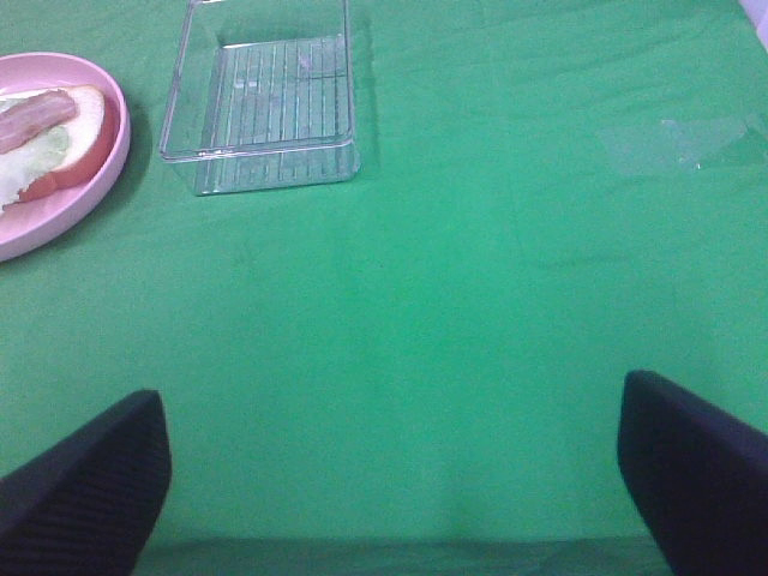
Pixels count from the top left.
What movement along the gripper's own three axes takes its tips to the bacon strip, in meters? Reply in plain English. 0.242 meters to the left, 0.021 meters up and 0.368 meters forward from the fingertips.
Would the hand remain short of the plate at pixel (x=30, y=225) following a 0.58 meters forward move along its axis? (Y/N) N.
Does aligning the hand with the plate involve moving right? (Y/N) N.
